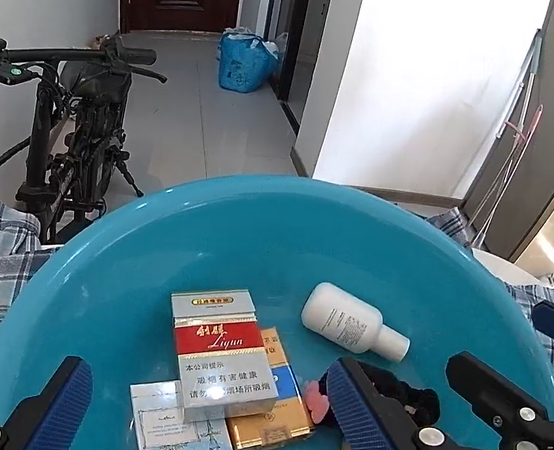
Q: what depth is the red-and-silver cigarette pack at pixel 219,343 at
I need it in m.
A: Roughly 0.215 m from the viewpoint.
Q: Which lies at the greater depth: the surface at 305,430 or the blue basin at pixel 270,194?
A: That's the blue basin at pixel 270,194.
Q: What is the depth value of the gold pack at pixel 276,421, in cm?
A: It's about 20.8 cm away.
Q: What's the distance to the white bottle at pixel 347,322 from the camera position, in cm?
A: Looks like 26.2 cm.
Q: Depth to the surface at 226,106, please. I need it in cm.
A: It's roughly 223.2 cm from the lens.
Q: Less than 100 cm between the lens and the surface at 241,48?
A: Nope.
